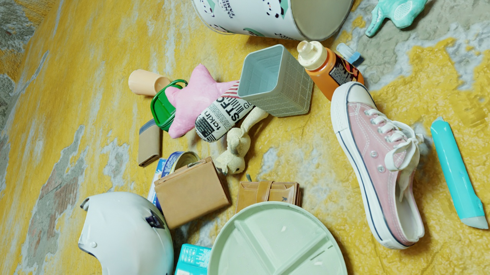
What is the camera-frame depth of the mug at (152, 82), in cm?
101.9
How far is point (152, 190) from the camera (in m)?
0.79
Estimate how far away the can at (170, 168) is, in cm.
76.4
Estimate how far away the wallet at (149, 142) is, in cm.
94.9
